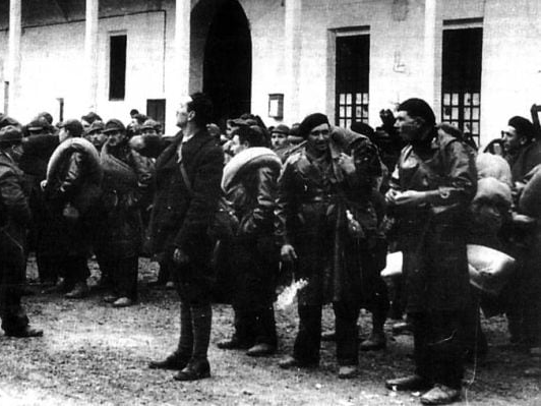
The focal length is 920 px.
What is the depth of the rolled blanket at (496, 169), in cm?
741.4
